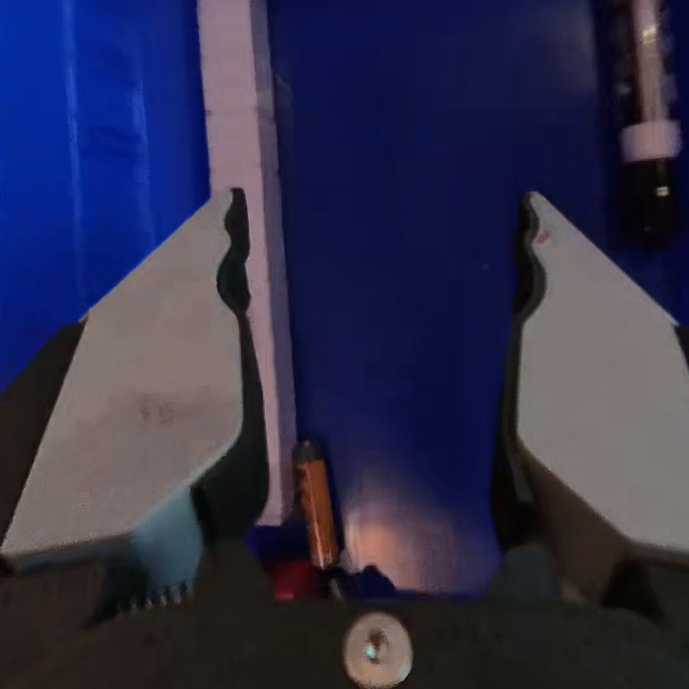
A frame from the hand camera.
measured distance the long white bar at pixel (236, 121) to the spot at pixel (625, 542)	178 mm
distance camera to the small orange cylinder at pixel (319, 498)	220 mm
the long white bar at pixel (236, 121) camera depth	195 mm
